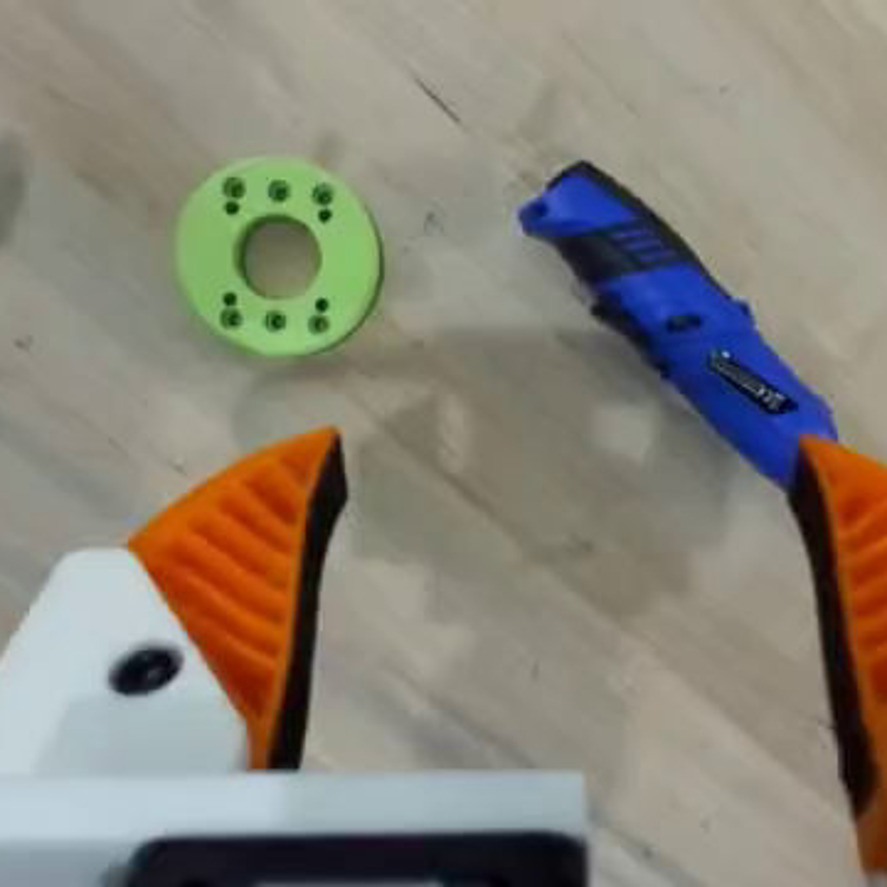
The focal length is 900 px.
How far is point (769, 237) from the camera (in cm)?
47.1
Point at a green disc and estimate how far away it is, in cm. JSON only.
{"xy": [279, 259], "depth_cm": 41.9}
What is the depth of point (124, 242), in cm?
41.1
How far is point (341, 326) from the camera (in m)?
0.412
